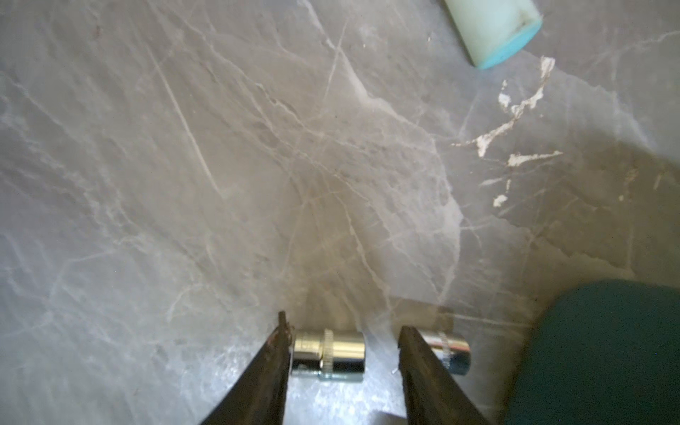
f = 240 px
In the end effector's own frame, reaching the socket at column 329, row 354 takes a move of 0.5 cm left, 0.7 cm down and 0.1 cm back.
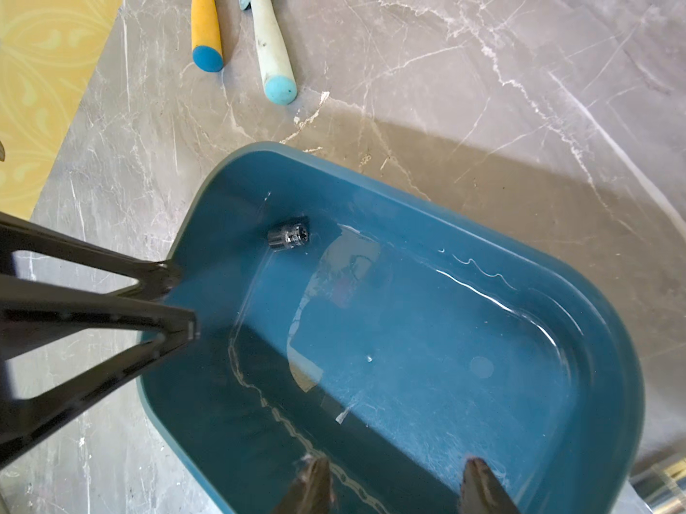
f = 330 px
In the end effector's own frame, reaching the socket takes a move of 7.0 cm left, 1.8 cm up and 15.8 cm forward.
